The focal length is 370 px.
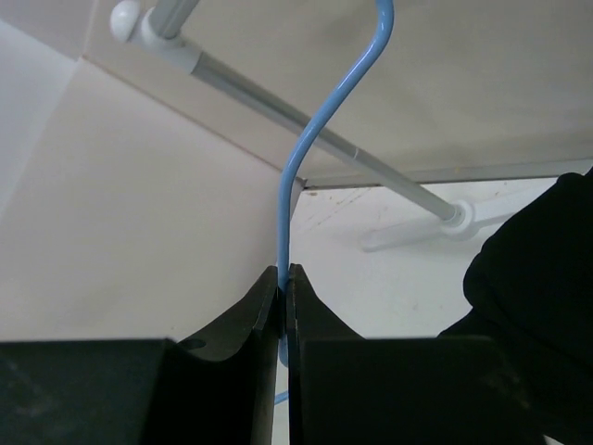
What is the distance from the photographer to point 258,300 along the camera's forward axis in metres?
0.10

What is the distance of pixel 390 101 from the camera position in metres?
0.49

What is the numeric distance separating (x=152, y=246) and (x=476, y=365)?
0.84 m

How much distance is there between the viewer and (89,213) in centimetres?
72.9

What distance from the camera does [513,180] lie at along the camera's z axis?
0.52 meters

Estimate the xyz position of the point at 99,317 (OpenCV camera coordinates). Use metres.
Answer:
(-0.410, 0.190, 0.749)

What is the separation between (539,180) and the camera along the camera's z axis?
0.48 metres

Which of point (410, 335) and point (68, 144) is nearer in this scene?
point (410, 335)

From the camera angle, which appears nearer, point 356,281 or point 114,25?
point 114,25

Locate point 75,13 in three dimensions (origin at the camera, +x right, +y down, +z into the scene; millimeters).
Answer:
(-349, -331, 566)

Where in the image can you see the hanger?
(283,232)

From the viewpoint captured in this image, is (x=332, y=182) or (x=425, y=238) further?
(x=332, y=182)

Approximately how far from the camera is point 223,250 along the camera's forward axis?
0.91m

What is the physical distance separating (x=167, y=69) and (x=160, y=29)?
429 millimetres

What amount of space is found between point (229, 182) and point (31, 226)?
0.41 m

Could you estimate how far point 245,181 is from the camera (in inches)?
36.58

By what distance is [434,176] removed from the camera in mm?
627

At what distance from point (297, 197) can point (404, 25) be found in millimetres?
617
